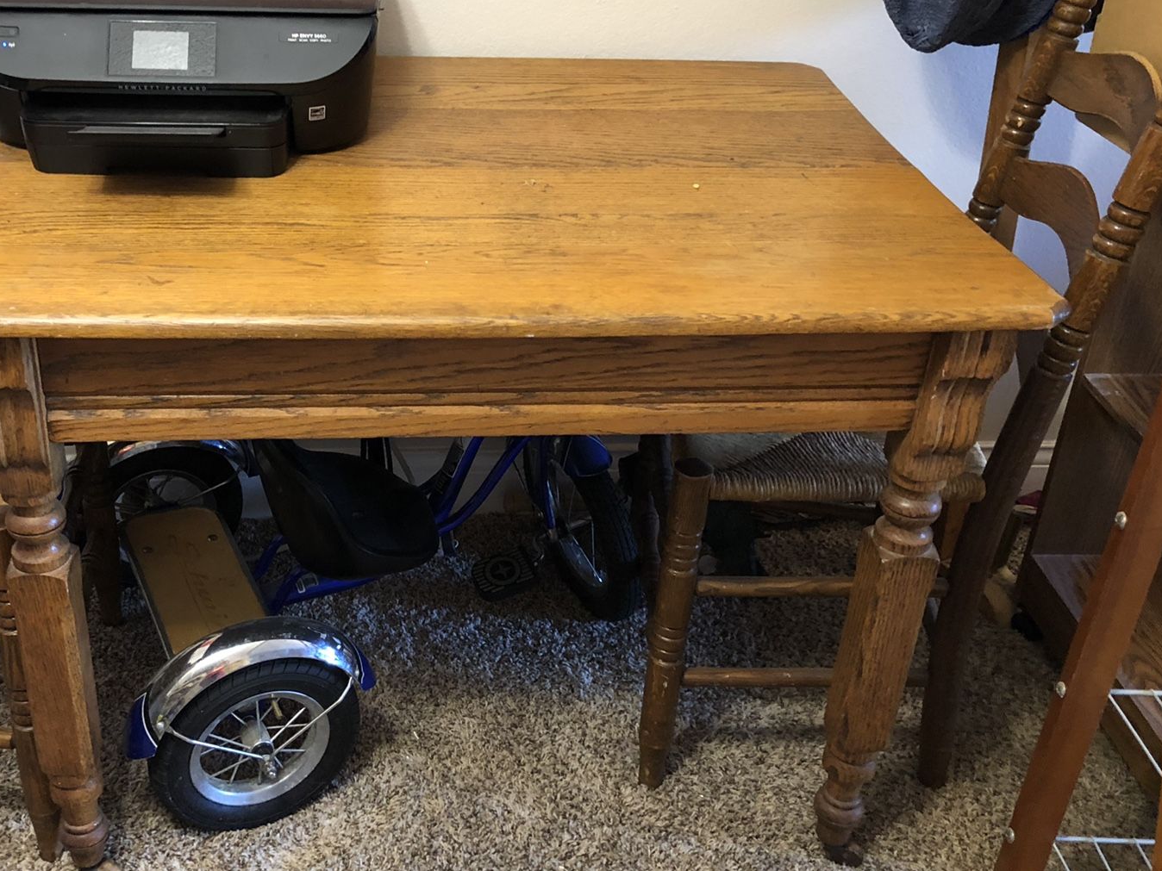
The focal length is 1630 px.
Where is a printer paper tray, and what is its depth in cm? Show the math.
Pixel: (156, 134)
Edge pixels: (24, 131), (285, 137)
Size in the image = sqrt((285 - 24)**2 + (137 - 131)**2) = 261 px
Actual size ~ 26.5 cm
Distance = focal length * actual size / size in the image = 1630 * 26.5 / 261 = 165.5 cm
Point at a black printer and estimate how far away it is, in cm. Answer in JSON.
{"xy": [171, 48], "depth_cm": 163.9}
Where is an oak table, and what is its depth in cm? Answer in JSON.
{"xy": [488, 325], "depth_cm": 146.4}
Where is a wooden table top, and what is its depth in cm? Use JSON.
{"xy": [494, 225], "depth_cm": 162.1}
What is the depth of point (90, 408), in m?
1.55
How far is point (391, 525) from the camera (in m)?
2.11
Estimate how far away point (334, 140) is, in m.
1.75
